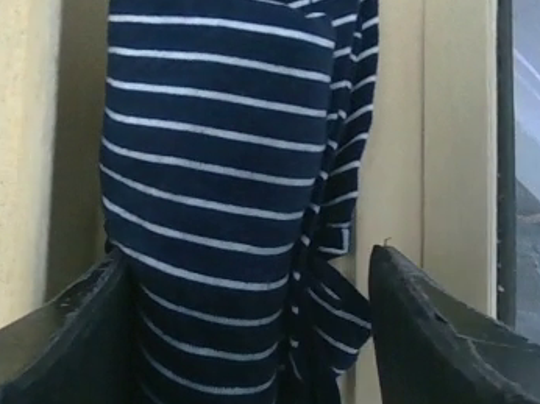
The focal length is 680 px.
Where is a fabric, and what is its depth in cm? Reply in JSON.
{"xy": [241, 64], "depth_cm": 11.9}
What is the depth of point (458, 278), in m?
0.155
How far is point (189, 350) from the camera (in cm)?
12.8
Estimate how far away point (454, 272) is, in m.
0.155
